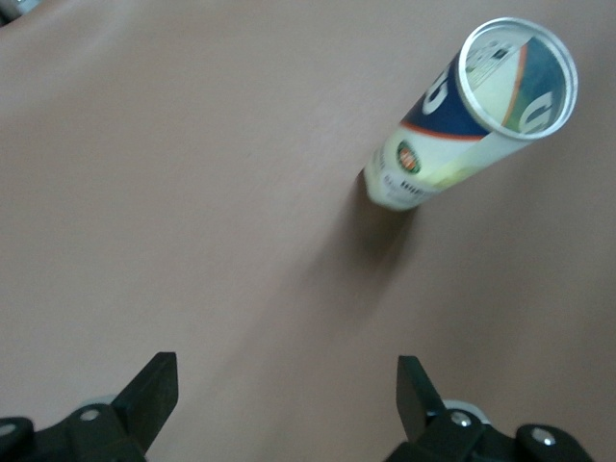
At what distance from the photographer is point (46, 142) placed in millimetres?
371

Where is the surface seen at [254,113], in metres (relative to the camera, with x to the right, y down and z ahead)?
(-0.062, -0.134, 0.409)

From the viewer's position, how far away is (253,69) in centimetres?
41.6

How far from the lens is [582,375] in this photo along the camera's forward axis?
1.375 feet

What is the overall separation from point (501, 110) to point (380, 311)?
0.727 feet

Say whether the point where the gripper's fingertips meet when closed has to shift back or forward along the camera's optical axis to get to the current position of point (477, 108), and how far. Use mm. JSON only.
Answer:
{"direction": "forward", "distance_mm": 45}

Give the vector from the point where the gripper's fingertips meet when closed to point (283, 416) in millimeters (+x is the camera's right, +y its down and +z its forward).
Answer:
(-17, 116, 202)

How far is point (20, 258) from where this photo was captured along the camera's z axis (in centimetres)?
35.2

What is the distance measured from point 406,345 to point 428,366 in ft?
0.108

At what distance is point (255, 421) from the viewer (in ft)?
1.186

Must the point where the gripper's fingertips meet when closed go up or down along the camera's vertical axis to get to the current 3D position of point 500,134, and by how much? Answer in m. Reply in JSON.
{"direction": "up", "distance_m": 0.120}

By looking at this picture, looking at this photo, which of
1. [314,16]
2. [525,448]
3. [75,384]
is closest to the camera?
[525,448]

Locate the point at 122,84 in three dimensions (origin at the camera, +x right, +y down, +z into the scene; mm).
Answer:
(-199, -160, 392)

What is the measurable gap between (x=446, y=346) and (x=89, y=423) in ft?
1.219

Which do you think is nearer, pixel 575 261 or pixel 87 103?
pixel 87 103

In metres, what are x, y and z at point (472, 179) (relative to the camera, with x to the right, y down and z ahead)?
(0.189, -0.065, 0.436)

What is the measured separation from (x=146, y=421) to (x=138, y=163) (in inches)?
12.51

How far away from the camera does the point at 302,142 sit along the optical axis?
1.351 ft

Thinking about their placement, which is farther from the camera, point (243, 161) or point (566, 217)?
point (566, 217)

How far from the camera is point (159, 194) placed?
38.0 cm

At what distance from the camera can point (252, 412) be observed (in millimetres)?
362

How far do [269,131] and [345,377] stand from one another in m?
0.273

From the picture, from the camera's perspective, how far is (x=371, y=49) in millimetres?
442

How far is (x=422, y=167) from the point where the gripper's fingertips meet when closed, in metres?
0.194

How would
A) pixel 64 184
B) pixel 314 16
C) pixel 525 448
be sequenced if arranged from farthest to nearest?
pixel 314 16, pixel 64 184, pixel 525 448

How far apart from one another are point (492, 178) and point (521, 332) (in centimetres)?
17.9

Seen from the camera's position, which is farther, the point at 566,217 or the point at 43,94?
the point at 566,217
